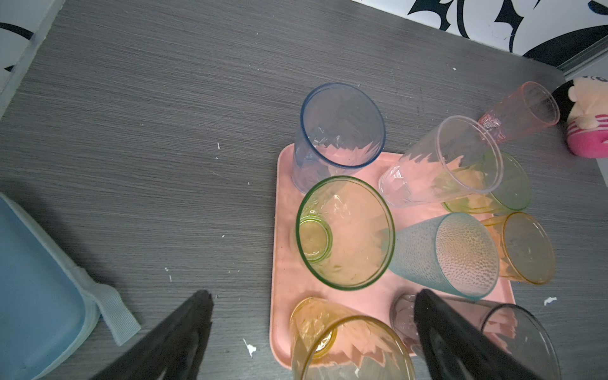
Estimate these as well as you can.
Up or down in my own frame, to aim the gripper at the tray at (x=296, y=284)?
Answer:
down
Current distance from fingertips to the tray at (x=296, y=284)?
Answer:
about 7.8 inches
